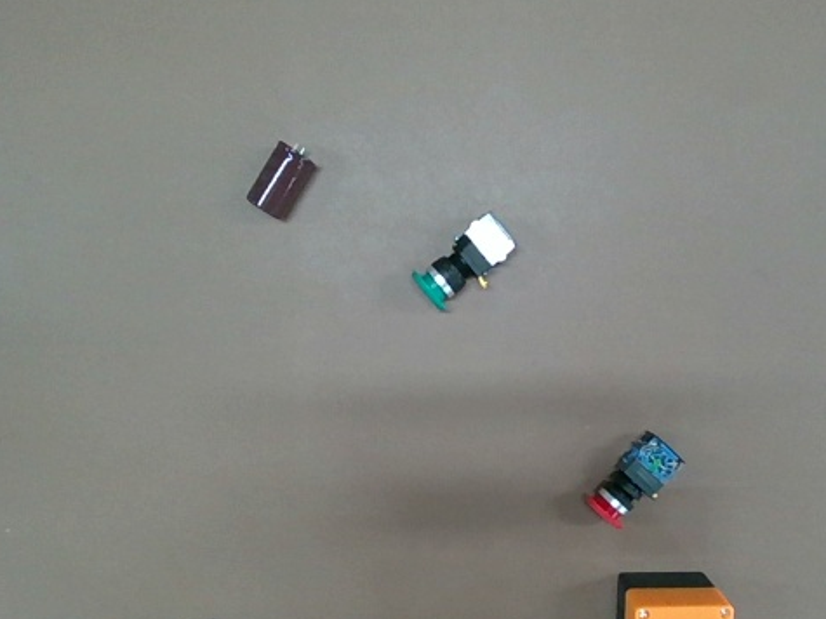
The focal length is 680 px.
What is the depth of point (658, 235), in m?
0.530
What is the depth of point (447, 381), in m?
0.550
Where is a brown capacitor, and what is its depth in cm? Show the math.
Pixel: (287, 171)
Endpoints: (264, 211), (301, 148)
Apparent size = sqrt((301 - 264)^2 + (211 - 148)^2) = 73 px
Actual size ≈ 5.4 cm
Depth = focal length * actual size / apparent size = 680 * 5.4 / 73 = 50.3 cm
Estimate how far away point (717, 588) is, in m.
0.583
